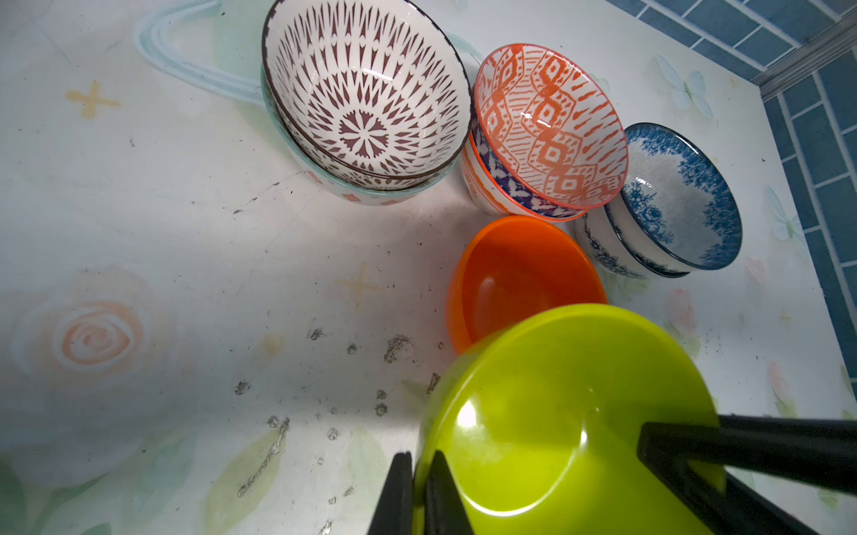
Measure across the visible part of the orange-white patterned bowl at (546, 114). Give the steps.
Physical size ~ 12.0 cm
Edges: (492, 52), (610, 200)
Apparent size = sqrt((610 - 492)**2 + (200 - 52)**2) = 189 px
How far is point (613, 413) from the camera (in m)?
0.126
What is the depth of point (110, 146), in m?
0.174
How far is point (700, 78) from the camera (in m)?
0.472
